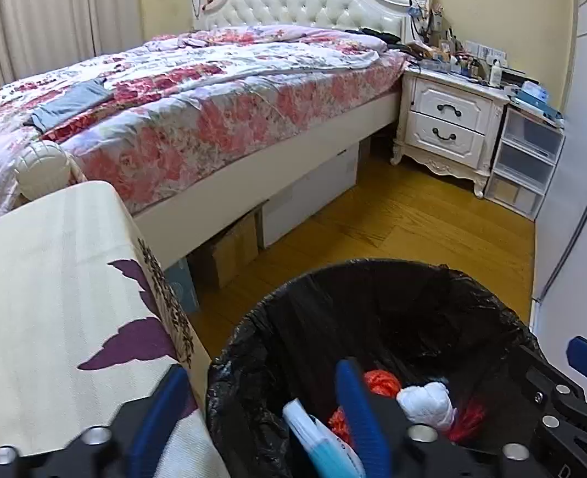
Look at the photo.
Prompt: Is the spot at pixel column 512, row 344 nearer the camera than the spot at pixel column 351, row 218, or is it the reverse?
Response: The spot at pixel column 512, row 344

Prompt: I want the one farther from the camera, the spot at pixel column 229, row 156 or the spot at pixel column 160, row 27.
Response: The spot at pixel column 160, row 27

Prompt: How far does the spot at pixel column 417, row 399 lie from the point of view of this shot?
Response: 23.2 cm

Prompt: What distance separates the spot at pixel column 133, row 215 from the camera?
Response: 61.1 cm

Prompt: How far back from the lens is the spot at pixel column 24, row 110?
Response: 71.6 cm

